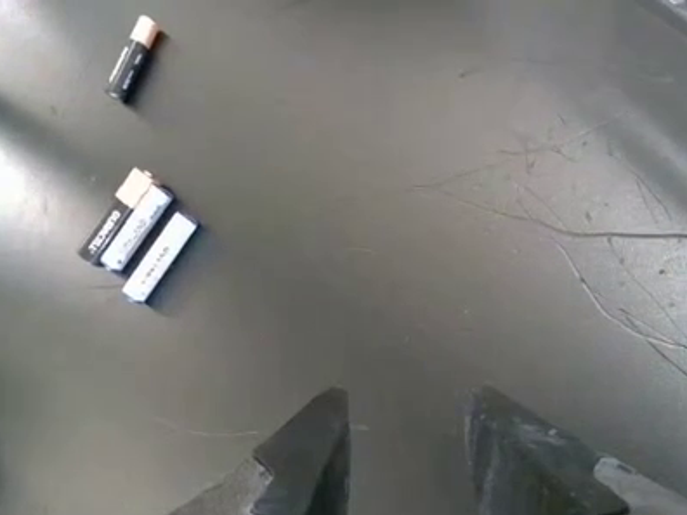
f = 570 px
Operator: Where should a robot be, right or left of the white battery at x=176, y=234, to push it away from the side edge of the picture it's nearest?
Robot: left
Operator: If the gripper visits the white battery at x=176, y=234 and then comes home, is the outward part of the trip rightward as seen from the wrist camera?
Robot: no
